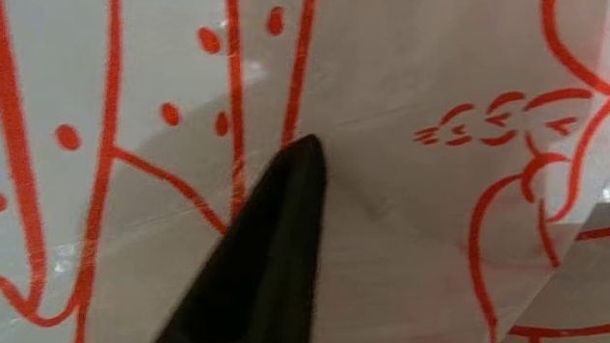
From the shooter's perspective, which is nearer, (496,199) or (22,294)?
(496,199)

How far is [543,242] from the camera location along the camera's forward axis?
125 mm

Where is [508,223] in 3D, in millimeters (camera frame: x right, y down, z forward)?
(42, 11, 125)

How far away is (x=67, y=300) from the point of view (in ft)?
0.492

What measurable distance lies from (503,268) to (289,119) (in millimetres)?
55

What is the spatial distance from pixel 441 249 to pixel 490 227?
0.038ft

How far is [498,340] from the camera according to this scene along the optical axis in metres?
0.132

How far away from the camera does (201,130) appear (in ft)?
0.450

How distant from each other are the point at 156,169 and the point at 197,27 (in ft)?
0.102

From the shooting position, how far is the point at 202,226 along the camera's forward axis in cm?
14.2

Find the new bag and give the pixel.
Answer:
(406, 17)

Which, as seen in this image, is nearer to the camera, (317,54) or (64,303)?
(317,54)

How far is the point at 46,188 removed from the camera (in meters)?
0.145

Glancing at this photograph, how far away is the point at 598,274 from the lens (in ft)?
0.407

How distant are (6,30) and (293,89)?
56 millimetres

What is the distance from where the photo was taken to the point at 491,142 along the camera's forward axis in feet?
0.393

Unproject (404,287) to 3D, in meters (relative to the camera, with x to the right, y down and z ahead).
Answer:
(0.021, 0.025, 0.134)
